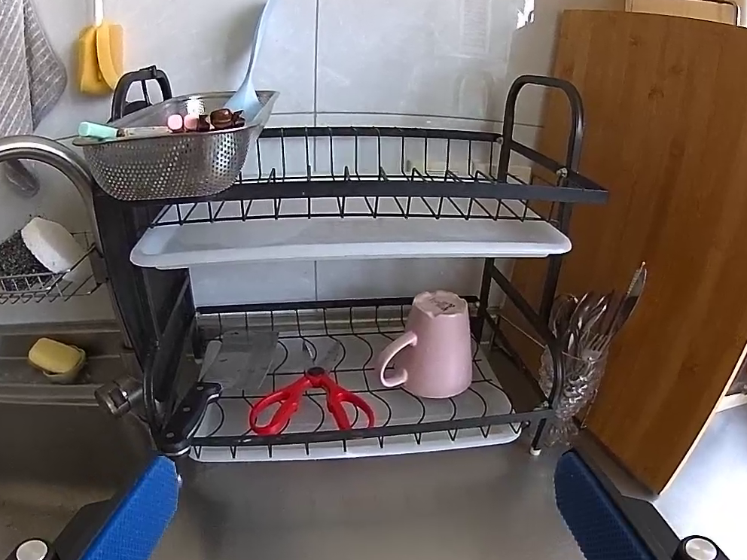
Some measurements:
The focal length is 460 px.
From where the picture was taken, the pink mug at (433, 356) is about 19.9 inches away.
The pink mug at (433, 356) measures 3.8 inches across.
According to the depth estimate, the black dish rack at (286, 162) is 21.6 inches from the camera.
